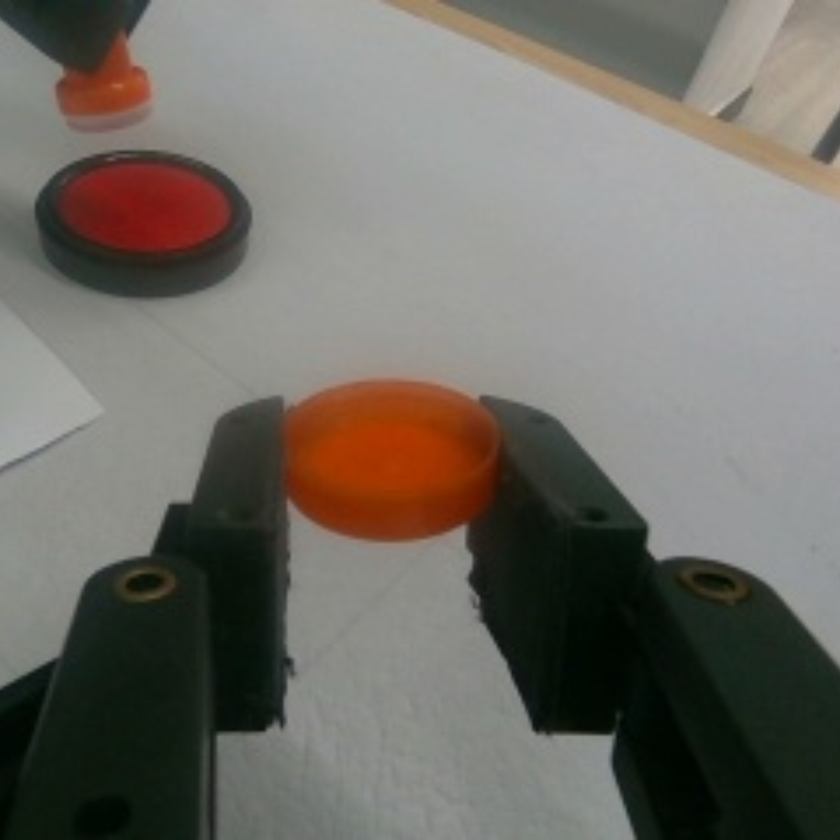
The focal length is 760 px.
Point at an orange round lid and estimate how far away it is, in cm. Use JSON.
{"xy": [390, 439], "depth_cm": 8.6}
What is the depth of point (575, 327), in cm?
25.3
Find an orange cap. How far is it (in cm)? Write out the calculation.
Position in the image: (106, 96)
Endpoints: (66, 120), (141, 68)
Span in pixels = sqrt((141 - 66)^2 + (120 - 68)^2) = 91 px
Real span ≈ 2.5 cm
Depth = focal length * real span / span in pixels = 760 * 2.5 / 91 = 20.9 cm
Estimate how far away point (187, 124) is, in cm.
31.5
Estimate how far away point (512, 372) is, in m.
0.233
